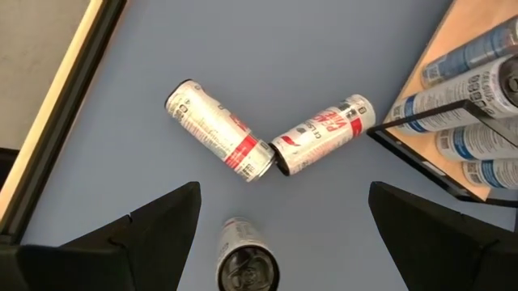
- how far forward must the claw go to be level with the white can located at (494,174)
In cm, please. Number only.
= 21.7
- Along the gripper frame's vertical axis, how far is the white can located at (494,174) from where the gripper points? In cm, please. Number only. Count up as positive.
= -9.6
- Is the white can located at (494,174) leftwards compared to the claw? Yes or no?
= no
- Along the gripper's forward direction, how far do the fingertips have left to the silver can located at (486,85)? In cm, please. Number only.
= 15.4
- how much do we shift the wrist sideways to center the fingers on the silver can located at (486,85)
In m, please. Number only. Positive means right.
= 0.202
